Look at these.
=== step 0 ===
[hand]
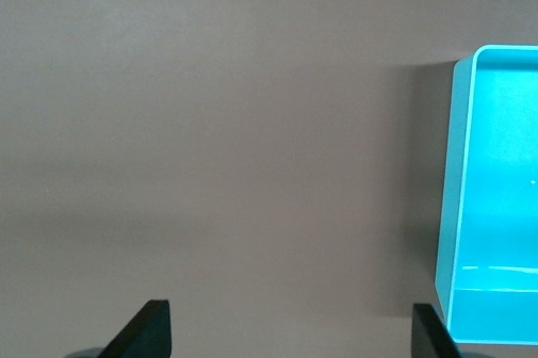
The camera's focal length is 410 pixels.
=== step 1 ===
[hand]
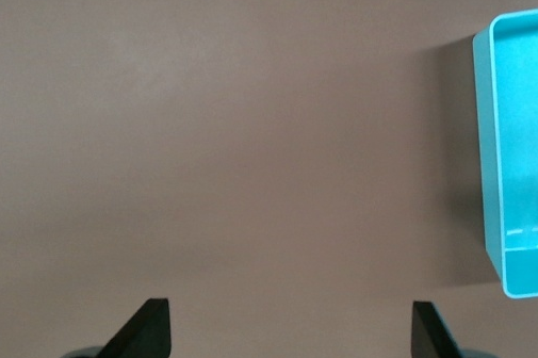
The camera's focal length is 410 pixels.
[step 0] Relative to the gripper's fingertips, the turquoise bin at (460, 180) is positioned 15.2 cm right, 1.0 cm up and 25.2 cm forward.
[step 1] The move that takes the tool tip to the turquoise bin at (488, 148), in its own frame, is 21.1 cm right, 3.6 cm up and 32.7 cm forward.
